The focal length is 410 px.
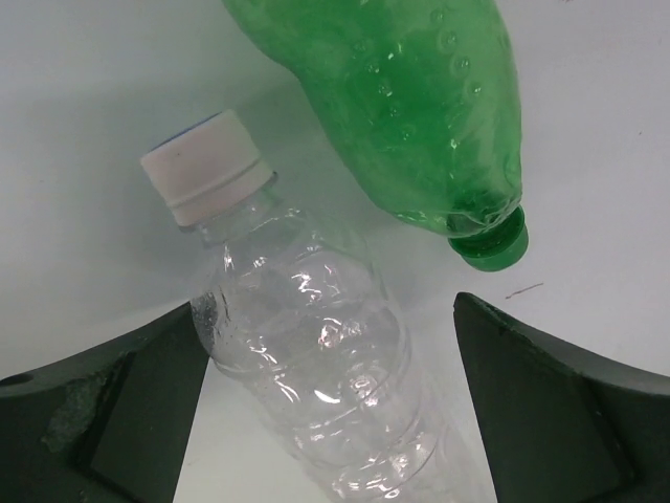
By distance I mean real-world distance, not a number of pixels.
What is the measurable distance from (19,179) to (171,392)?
82 mm

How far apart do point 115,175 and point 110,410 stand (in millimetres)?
82

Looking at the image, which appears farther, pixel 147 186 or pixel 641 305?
pixel 641 305

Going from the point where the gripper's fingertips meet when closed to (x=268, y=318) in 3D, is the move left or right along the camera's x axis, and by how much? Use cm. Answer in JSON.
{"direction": "left", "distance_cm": 2.4}

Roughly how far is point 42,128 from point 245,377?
0.11 meters

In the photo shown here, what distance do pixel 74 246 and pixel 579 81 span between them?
0.22 metres

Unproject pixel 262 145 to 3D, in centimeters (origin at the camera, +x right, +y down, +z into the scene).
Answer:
(-2.8, -4.0, 14.9)

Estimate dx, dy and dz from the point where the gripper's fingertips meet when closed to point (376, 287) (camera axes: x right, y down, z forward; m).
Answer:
(0.019, -0.003, 0.034)

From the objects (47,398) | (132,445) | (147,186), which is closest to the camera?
(47,398)

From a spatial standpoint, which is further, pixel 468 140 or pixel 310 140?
pixel 310 140

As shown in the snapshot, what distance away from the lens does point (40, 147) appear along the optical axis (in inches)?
4.93

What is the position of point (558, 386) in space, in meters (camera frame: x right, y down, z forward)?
(0.041, 0.024, 0.075)

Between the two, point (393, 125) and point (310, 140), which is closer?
point (393, 125)

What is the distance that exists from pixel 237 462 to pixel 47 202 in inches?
5.62

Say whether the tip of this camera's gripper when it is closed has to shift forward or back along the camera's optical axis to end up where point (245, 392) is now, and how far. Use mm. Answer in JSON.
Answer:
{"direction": "forward", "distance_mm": 35}

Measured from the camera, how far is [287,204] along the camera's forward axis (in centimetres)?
15.9

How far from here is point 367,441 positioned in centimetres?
21.0

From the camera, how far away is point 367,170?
12.4 cm

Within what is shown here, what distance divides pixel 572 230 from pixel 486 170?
0.431 ft

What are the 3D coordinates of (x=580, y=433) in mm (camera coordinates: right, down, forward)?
(41, 30, 68)

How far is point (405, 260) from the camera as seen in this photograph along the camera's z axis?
0.19m

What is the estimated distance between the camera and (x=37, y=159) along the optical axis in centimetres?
12.6

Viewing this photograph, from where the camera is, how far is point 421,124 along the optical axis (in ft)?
0.36

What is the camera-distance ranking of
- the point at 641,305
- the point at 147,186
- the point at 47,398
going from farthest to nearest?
the point at 641,305 → the point at 147,186 → the point at 47,398

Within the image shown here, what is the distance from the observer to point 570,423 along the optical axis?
71 millimetres

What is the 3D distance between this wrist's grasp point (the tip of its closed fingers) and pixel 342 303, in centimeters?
2.0

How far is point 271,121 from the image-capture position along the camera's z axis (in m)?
0.15
